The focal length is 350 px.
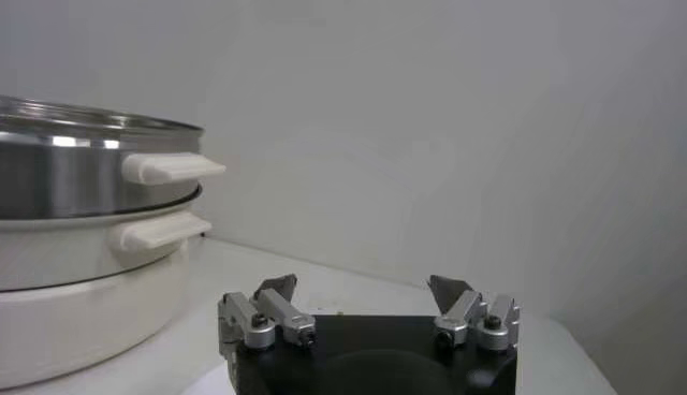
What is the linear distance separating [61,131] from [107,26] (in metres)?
0.56

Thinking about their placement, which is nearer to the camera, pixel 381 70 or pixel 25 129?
pixel 25 129

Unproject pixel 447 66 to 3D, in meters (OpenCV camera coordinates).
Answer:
(0.154, -0.206, 0.542)

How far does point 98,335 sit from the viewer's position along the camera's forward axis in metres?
0.31

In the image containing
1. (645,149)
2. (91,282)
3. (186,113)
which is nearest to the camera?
(91,282)

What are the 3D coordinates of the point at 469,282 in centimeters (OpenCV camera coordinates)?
(20.6, 14.1, 59.2)

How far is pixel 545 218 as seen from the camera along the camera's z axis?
55.0cm

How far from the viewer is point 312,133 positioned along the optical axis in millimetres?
607

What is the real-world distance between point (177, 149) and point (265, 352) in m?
0.26

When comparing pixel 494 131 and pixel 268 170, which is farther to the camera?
pixel 268 170

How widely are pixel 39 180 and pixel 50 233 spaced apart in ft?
0.14

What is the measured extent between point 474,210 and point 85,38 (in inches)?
31.41

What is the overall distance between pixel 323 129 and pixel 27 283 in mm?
433

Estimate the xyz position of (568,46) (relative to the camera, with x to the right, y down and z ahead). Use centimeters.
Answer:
(32.0, -22.0, 50.4)

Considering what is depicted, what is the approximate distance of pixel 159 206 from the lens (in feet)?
1.08

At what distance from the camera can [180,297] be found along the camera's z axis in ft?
1.36

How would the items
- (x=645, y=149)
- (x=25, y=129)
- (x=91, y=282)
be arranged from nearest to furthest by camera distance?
(x=25, y=129) < (x=91, y=282) < (x=645, y=149)

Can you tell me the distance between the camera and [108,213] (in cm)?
28.7

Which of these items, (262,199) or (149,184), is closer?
(149,184)

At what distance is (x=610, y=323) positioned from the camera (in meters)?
0.56

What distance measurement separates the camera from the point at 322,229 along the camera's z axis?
63.1cm

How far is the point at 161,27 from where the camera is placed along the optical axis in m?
0.64

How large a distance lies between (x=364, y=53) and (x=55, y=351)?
1.739 feet
